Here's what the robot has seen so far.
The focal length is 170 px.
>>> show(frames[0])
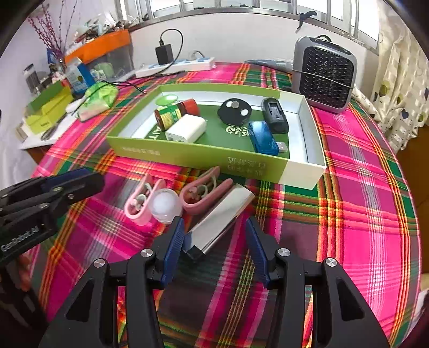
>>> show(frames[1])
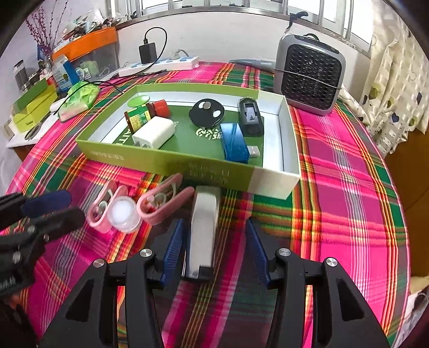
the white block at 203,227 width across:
2 cm
